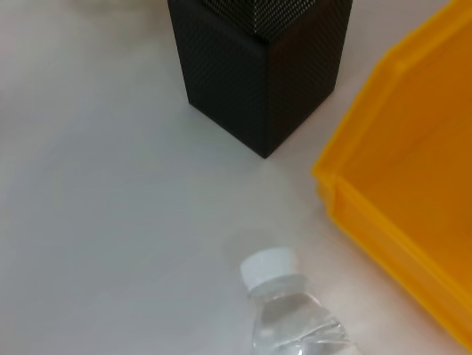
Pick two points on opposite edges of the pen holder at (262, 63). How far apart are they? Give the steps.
Actual size ≈ 9.6 cm
Edges: (183, 78), (336, 78)
Size in the image = 336 - 183 = 153 px
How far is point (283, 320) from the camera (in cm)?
30.8
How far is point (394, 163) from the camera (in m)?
0.33
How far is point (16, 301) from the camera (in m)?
0.33
